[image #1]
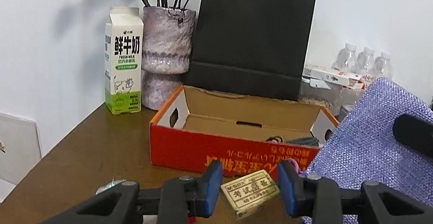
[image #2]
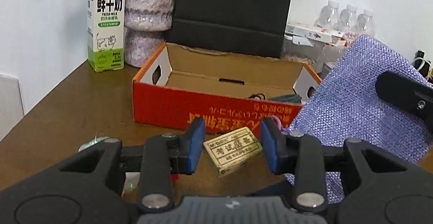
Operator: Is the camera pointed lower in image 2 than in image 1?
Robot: yes
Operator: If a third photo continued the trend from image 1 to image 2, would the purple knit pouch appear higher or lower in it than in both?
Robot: higher
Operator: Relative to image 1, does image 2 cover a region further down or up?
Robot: down
